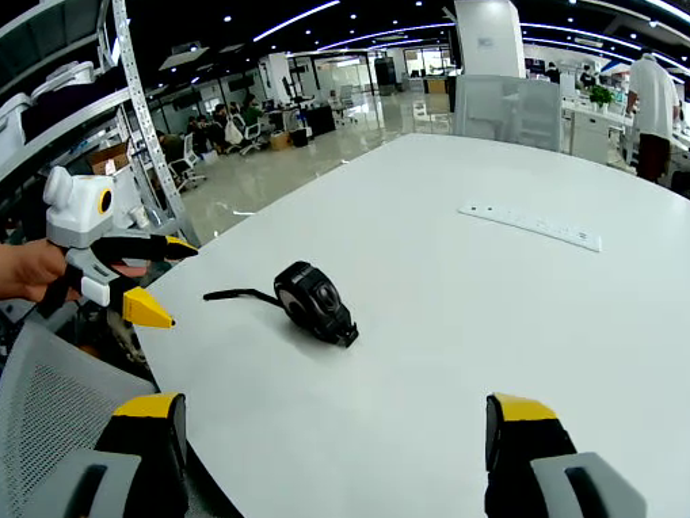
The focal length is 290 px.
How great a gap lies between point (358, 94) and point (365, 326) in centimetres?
631.9

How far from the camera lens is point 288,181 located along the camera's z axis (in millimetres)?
3155

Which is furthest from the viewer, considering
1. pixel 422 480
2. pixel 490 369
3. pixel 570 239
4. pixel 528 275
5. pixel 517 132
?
pixel 517 132

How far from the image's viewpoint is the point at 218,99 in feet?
17.534

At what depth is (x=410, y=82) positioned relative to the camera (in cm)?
538.6

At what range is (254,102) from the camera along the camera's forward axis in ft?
16.763

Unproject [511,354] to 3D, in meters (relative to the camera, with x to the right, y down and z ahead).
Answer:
(0.188, 0.105, 0.270)

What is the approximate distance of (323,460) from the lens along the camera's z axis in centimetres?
22.0

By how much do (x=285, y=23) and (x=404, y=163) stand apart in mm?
5960

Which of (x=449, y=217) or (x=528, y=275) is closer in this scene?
(x=528, y=275)

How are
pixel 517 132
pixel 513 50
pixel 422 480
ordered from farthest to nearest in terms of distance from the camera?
pixel 513 50 > pixel 517 132 > pixel 422 480

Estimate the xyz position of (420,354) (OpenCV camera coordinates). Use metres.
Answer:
(0.085, 0.105, 0.300)

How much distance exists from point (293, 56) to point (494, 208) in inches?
254.65

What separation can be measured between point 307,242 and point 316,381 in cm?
29.8

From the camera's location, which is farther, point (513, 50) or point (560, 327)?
point (513, 50)

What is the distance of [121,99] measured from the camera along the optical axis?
2.080 feet

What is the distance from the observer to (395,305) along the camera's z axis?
1.208ft

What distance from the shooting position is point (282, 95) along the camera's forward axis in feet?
16.982

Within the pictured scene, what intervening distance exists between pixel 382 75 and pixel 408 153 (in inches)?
232.30

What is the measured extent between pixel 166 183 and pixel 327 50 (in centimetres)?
613.4

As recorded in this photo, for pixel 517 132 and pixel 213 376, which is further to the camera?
pixel 517 132

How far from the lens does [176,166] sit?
147.28 inches

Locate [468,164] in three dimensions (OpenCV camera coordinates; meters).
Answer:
(0.350, -0.265, 0.730)
